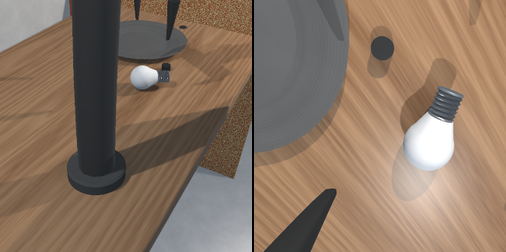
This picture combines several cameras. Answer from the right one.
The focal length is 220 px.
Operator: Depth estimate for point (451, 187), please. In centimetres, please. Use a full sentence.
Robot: Relative to the camera, point (451, 187) sits at a depth of 26 cm.
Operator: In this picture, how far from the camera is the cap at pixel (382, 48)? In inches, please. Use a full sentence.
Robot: Looking through the camera, the cap at pixel (382, 48) is about 8 in away.
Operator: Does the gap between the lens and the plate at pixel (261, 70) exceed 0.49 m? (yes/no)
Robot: no
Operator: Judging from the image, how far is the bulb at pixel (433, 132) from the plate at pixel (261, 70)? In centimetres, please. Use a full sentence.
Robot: Going straight from the bulb at pixel (433, 132) to the plate at pixel (261, 70) covers 17 cm.
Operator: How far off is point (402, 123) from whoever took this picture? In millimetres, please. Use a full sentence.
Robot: From the viewpoint of this photo, point (402, 123) is 236 mm away.
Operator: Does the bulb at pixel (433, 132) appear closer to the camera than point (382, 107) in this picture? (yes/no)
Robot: yes
